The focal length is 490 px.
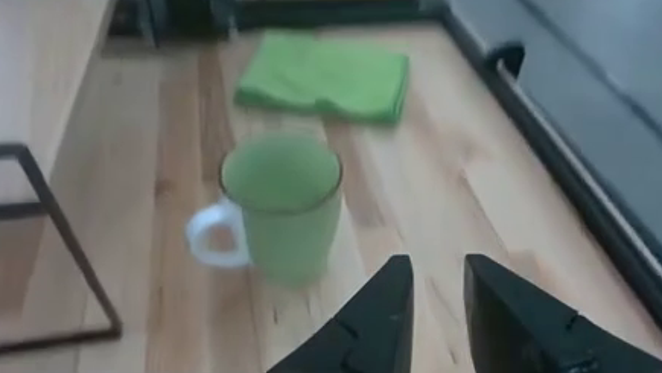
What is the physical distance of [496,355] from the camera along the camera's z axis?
78 millimetres

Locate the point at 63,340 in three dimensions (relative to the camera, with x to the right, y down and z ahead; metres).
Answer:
(-0.192, 0.111, 0.379)

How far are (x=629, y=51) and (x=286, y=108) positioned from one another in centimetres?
257.7

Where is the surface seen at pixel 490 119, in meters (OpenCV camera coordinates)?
(0.194, -0.082, 0.583)

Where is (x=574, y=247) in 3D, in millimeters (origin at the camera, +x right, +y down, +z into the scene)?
(231, 58, 446)

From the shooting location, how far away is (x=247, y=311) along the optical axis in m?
0.397

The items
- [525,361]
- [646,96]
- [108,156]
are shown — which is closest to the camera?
[525,361]

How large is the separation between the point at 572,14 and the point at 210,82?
9.143 ft

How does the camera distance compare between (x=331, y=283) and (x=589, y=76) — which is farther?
(x=589, y=76)

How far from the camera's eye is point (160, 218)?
0.464 m

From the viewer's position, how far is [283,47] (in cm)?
64.6

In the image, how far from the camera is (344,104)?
0.572 meters

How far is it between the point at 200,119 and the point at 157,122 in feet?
0.144

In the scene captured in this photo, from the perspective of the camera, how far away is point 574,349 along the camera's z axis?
0.060 m

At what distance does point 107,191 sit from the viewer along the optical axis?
487 mm

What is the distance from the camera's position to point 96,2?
437mm

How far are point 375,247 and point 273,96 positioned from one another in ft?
0.758

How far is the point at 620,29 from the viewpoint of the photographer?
262.1 centimetres

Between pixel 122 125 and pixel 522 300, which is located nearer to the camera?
pixel 522 300

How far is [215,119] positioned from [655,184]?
5.913ft

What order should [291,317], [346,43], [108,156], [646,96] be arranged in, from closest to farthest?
[291,317] → [108,156] → [346,43] → [646,96]

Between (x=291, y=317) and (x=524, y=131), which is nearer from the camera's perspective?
(x=291, y=317)

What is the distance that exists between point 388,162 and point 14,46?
33.0 cm
